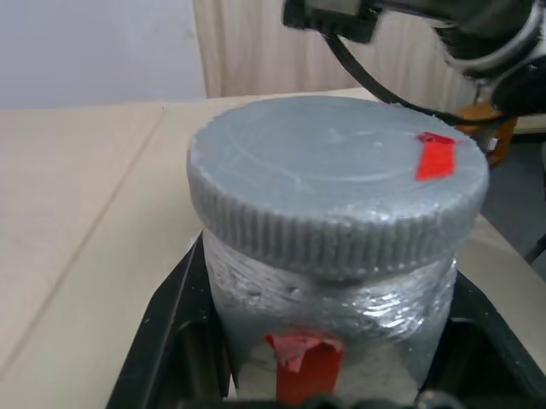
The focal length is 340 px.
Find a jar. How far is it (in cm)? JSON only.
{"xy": [327, 239], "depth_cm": 4.9}
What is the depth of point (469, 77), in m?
0.252
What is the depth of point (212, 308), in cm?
6.3
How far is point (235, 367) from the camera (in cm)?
6.8
